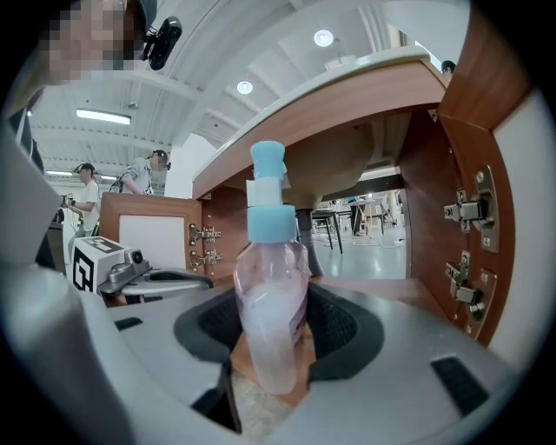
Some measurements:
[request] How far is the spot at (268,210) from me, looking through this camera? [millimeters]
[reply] Close to 64 mm.
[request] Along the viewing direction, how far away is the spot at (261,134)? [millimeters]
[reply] Looks like 186 mm.
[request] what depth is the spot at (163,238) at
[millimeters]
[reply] About 284 mm from the camera.
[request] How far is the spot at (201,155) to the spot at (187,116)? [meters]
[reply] roughly 1.717 m
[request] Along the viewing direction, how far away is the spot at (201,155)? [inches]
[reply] About 129.0 in from the camera.
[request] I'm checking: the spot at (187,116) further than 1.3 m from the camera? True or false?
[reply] true
